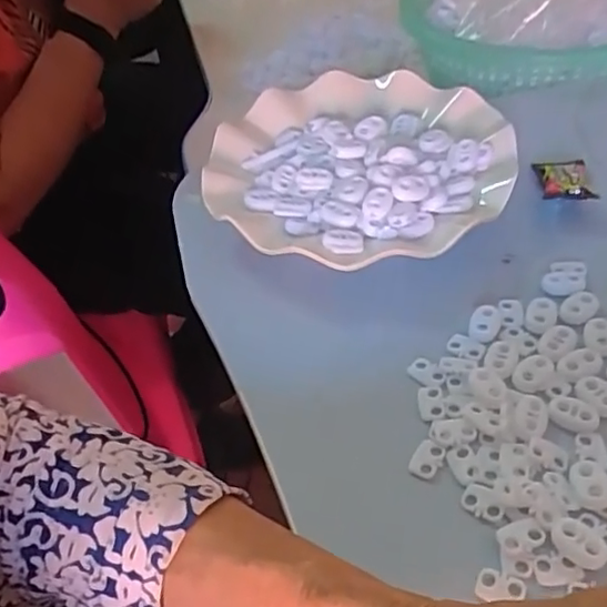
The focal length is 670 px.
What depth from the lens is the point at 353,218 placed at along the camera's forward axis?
37.5 centimetres

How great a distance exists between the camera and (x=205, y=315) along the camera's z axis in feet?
1.195

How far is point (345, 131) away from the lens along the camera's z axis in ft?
1.413

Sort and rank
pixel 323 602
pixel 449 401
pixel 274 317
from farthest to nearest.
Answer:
pixel 274 317, pixel 449 401, pixel 323 602

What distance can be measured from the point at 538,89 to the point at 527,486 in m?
0.345

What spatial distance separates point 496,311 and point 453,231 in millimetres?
52

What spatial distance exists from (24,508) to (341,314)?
17.1cm

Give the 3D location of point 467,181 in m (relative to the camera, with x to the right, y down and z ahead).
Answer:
(0.096, -0.070, 0.391)

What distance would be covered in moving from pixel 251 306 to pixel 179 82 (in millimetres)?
534

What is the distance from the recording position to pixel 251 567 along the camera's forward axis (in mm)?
218

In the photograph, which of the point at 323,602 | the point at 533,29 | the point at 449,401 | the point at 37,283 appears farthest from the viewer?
the point at 37,283

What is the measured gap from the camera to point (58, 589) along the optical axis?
0.842 feet

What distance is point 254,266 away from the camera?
0.371 metres

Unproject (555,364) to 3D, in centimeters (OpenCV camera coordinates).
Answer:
(12.0, 2.9, 31.3)

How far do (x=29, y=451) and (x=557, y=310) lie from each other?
255mm

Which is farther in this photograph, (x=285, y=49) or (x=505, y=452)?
(x=285, y=49)

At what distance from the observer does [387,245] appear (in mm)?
360

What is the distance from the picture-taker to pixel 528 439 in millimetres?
284

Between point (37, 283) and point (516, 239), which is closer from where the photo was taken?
point (516, 239)

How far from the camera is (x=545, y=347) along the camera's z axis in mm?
321

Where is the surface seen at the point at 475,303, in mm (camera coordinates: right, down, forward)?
(89, 0, 343)

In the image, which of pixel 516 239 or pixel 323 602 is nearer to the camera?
pixel 323 602
